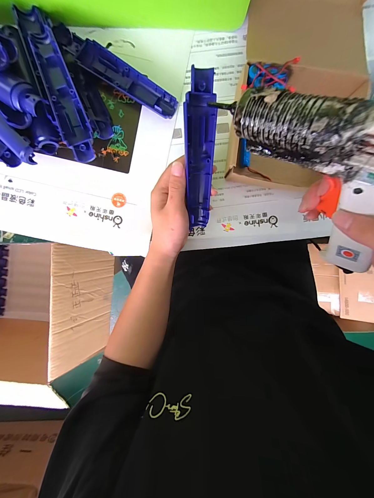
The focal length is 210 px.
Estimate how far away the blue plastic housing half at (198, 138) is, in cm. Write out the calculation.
Opposite edges: (199, 68), (204, 227)
True span ≈ 18.6 cm
Span in pixels = √((204 - 199)² + (227 - 68)²) = 159 px
Distance = focal length · true span / span in pixels = 210 · 18.6 / 159 = 24.6 cm
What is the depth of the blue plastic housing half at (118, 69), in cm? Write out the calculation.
Opposite edges: (62, 40), (175, 112)
True span ≈ 19.5 cm
Span in pixels = √((175 - 62)² + (112 - 40)²) = 134 px
Distance = focal length · true span / span in pixels = 210 · 19.5 / 134 = 30.6 cm
